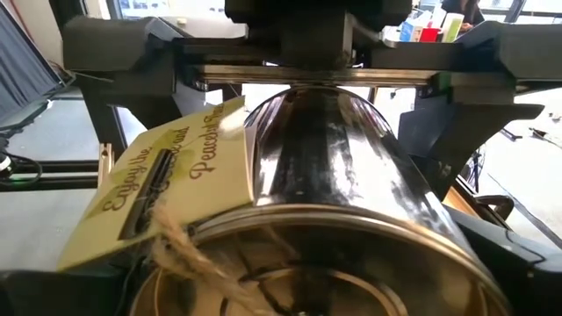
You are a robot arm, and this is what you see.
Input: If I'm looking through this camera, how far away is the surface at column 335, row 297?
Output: Estimated at 6.5 centimetres.
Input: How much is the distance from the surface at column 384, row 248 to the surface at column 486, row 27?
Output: 9.6 centimetres or so.
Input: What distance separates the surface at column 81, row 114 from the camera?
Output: About 251.4 centimetres.
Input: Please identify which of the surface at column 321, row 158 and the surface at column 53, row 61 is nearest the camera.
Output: Looks like the surface at column 321, row 158.
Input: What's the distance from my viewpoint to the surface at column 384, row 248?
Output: Its depth is about 6.0 centimetres.
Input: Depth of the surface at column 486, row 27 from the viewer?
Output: It's roughly 10.4 centimetres from the lens.
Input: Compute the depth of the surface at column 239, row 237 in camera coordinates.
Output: Maybe 6.0 centimetres.
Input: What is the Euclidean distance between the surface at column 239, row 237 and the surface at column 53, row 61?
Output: About 403.1 centimetres, straight-line.
